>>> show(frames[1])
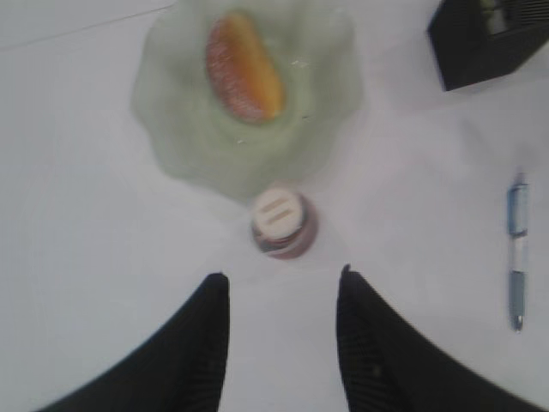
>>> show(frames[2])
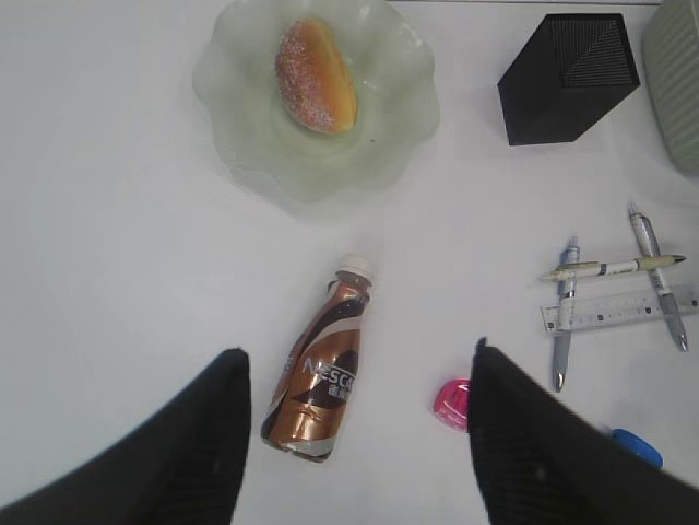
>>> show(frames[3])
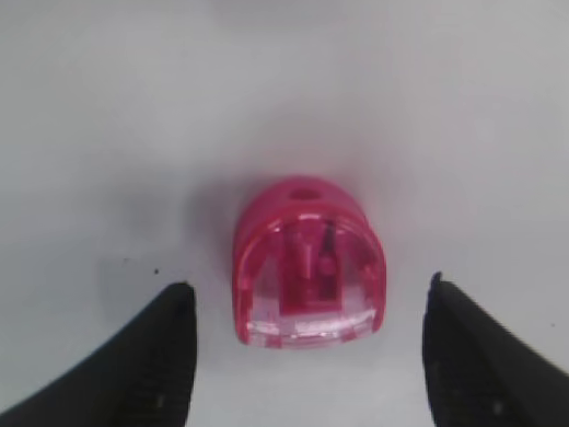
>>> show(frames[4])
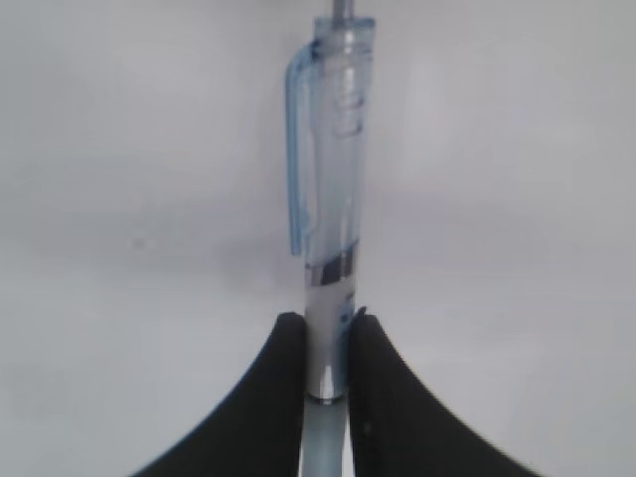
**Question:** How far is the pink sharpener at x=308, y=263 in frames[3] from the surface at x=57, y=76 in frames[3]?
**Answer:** Approximately 2.7 inches.

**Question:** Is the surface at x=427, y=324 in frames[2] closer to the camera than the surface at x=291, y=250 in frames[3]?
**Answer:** No.

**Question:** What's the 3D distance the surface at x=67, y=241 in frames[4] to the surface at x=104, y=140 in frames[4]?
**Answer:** Approximately 1.4 inches.

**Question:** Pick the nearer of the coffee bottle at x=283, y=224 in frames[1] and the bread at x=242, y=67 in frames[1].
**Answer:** The coffee bottle.

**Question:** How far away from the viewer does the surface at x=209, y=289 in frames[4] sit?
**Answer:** Approximately 5.9 inches.

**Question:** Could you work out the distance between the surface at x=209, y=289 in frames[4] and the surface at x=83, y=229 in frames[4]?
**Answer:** Approximately 1.6 inches.

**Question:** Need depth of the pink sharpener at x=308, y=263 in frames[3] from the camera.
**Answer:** Approximately 4.8 inches.

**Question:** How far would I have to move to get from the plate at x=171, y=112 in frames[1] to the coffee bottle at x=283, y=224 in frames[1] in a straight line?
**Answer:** Approximately 8.7 inches.

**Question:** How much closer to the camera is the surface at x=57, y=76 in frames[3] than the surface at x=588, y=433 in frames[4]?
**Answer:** 2.4 inches.

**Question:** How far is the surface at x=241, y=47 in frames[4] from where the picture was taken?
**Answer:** Approximately 4.7 inches.

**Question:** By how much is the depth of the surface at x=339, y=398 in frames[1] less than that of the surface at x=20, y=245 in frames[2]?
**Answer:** 2.6 inches.

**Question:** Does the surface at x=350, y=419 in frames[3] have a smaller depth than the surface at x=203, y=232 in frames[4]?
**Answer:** No.

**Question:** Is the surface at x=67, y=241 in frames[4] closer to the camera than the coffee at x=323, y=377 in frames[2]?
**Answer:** Yes.

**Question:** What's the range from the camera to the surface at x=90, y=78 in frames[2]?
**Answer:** Approximately 20.1 inches.

